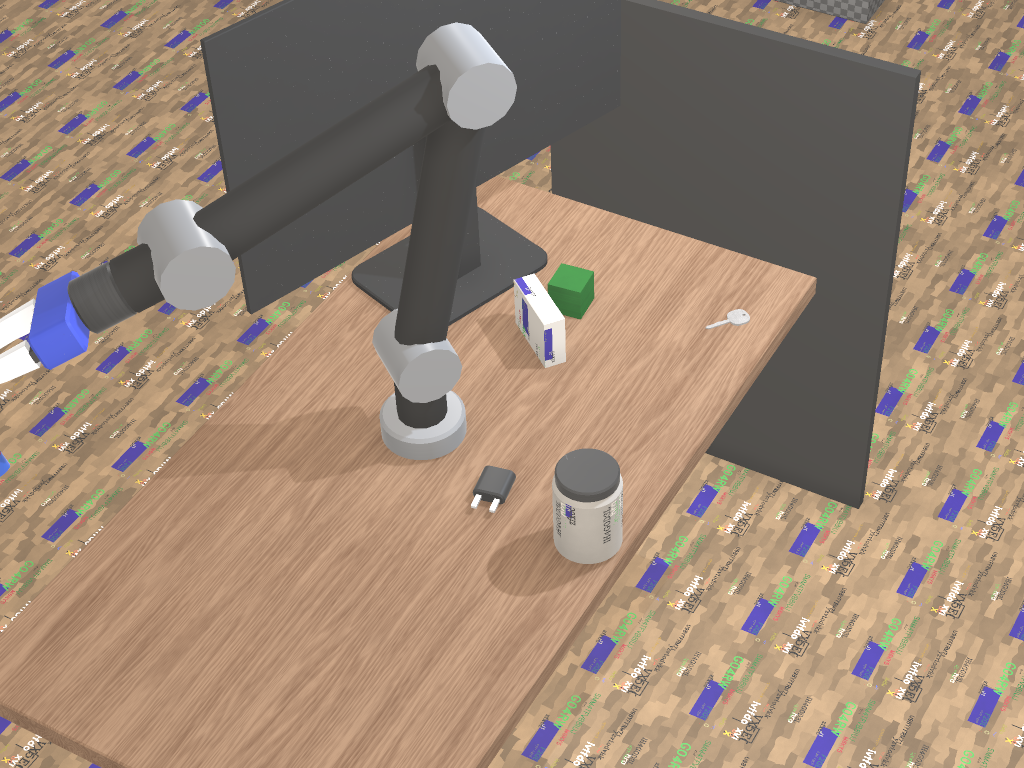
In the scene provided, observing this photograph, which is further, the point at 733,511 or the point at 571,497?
the point at 733,511

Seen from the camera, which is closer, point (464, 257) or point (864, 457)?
point (464, 257)

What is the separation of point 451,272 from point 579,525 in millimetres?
310

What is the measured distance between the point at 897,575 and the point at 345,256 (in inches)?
45.13

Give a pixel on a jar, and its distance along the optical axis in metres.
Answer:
(587, 506), 2.000 metres

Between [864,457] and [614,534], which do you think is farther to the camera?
[864,457]

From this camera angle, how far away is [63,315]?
1.83m

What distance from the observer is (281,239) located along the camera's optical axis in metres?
2.20

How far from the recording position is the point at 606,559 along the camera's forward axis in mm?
2063

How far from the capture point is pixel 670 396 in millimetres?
2260

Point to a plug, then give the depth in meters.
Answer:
[493, 486], 2.136 meters

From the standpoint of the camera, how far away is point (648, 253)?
2.46m

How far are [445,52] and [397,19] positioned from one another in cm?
26.8

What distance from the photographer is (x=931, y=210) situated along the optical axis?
3.63 m

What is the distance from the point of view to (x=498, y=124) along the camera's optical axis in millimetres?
2362

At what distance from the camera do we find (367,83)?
7.105 ft

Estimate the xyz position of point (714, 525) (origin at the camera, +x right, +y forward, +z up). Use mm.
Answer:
(330, 3048, -230)

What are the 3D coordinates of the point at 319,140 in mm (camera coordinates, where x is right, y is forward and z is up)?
(-193, 1880, 245)

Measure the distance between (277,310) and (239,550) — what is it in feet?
4.67
